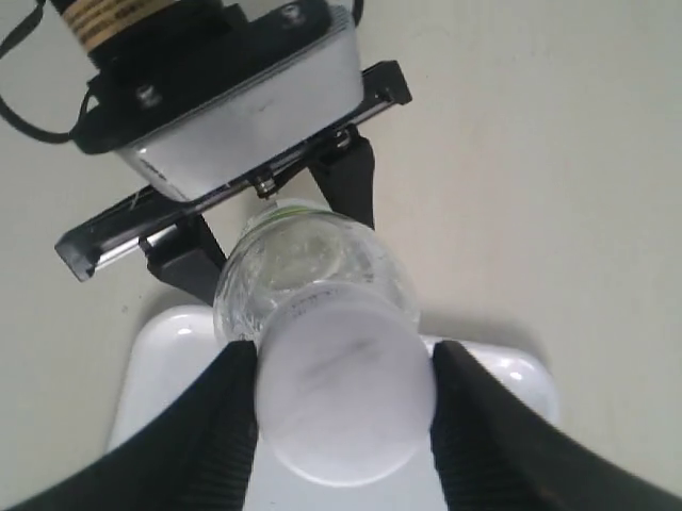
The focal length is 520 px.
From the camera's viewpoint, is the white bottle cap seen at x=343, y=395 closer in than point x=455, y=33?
Yes

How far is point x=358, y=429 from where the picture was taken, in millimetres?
88 mm

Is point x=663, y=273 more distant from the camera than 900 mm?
No

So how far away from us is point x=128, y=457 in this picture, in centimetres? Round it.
7 cm

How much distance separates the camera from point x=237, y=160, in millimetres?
149 mm

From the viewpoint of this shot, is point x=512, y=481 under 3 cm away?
No

